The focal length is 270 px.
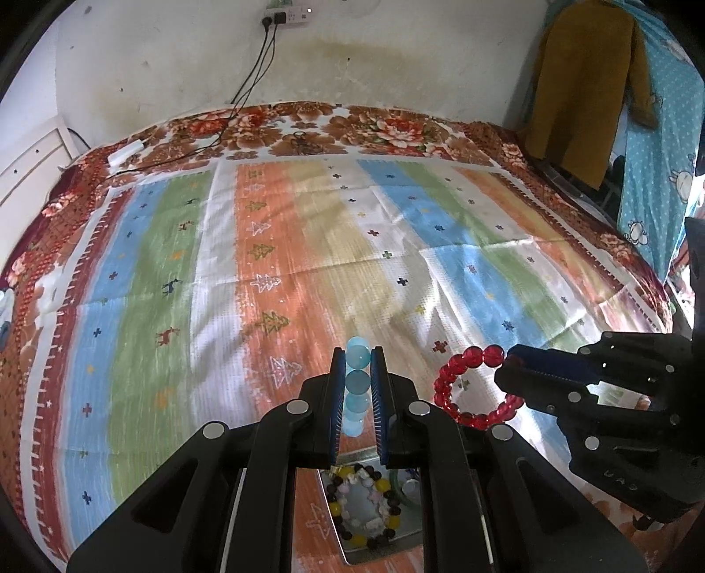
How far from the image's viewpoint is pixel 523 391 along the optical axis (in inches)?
4.44

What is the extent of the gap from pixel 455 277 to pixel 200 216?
18.45 inches

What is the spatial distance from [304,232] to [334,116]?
627 millimetres

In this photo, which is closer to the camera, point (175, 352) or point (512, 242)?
point (175, 352)

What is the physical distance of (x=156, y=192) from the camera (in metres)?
0.478

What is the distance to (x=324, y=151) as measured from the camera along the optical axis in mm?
702

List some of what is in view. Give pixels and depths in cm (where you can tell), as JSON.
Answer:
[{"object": "light blue bead bracelet", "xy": [356, 388]}, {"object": "multicoloured bead bracelet", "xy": [364, 507]}, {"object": "white adapter", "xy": [126, 152]}, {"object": "striped cloth", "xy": [309, 247], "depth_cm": 41.6}, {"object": "metal tray", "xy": [379, 551]}, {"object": "floral bedspread", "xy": [379, 132], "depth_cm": 82.0}]

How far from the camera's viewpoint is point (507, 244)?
51.4cm

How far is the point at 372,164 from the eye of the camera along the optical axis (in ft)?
2.238

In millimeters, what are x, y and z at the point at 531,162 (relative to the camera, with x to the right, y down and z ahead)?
(746, -548, 888)

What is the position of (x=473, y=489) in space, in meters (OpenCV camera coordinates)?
(0.026, 0.045, 0.045)

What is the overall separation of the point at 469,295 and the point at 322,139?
2.153 feet

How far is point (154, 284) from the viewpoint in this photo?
316mm

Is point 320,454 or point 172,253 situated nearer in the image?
point 320,454

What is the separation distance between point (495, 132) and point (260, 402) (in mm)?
1282

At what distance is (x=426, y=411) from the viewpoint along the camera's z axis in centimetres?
7.5

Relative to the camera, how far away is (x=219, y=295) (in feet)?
1.075

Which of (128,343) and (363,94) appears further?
(363,94)
